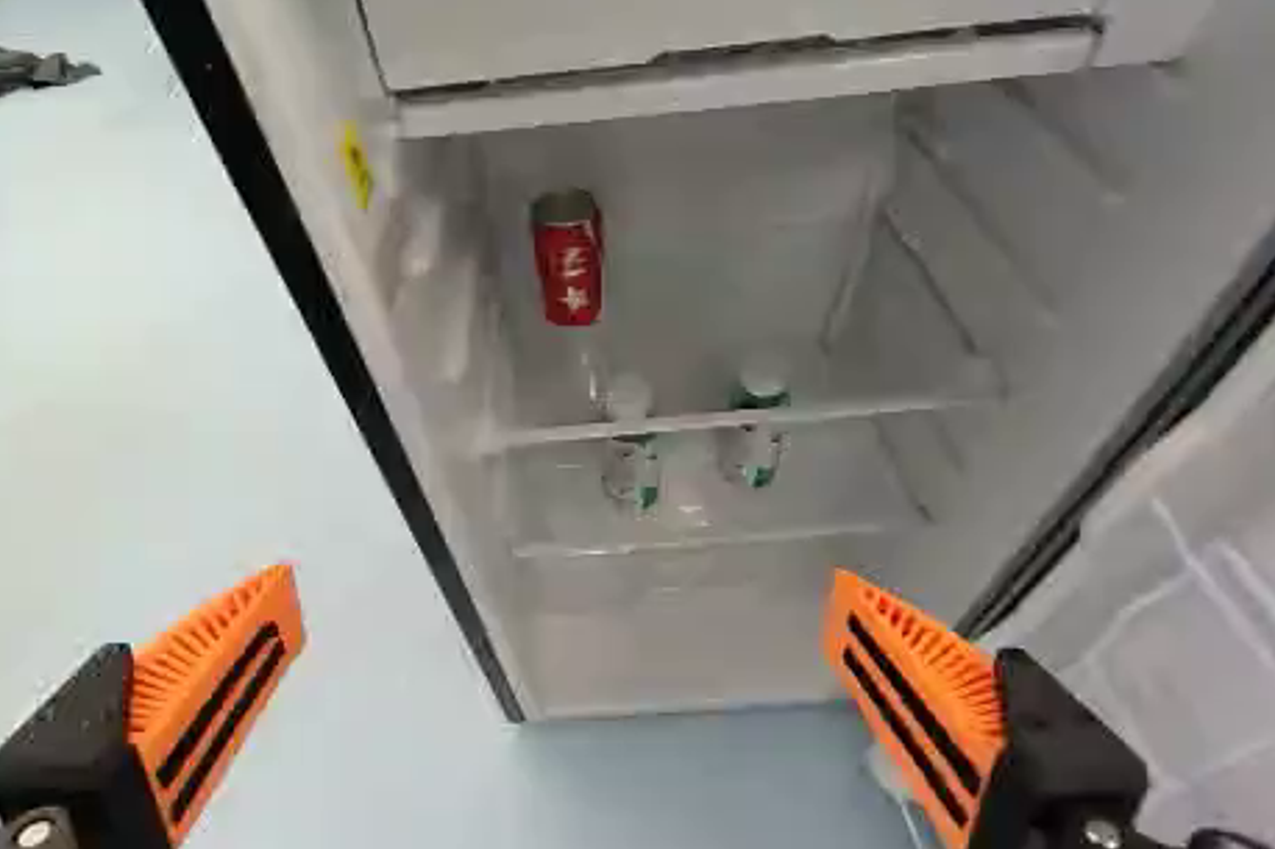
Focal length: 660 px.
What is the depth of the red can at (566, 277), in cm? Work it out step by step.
Real span ≈ 11.1 cm
Edges: (566, 190), (566, 327)
Span in the image = 327 − 190 = 137 px
Distance from the camera = focal length × real span / span in the image = 660 × 11.1 / 137 = 53.5 cm
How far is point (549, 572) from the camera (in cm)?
78.3
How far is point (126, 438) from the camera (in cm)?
107.5
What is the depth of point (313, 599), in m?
0.858
